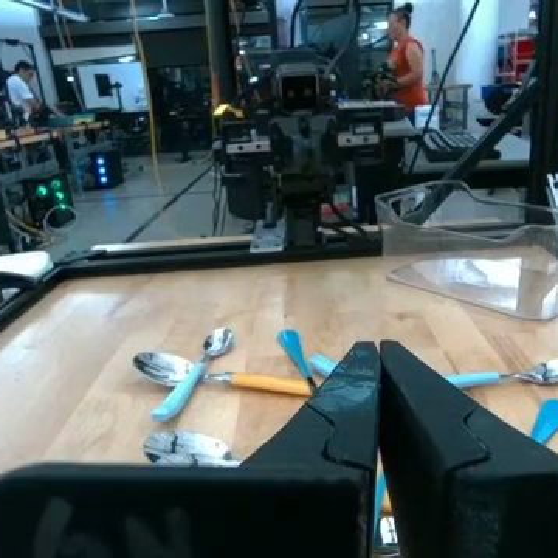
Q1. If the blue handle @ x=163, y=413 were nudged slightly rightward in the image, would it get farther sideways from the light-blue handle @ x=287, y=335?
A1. no

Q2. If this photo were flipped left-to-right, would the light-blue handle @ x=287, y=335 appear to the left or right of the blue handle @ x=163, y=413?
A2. left

